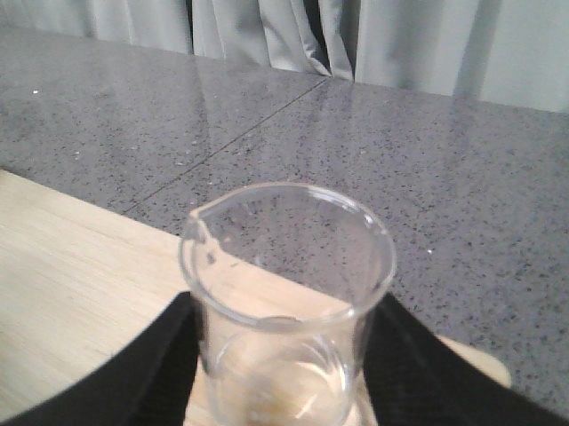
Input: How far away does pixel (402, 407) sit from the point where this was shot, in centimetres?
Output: Approximately 8.7 cm.
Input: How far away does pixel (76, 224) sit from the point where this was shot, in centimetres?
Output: Approximately 22.8 cm.
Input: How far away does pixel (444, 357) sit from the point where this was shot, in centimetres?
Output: Approximately 8.2 cm.
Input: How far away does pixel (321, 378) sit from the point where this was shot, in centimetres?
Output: Approximately 12.9 cm.
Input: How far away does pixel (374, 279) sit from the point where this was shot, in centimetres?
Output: Approximately 10.3 cm.
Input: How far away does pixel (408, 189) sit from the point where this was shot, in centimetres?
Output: Approximately 28.9 cm.
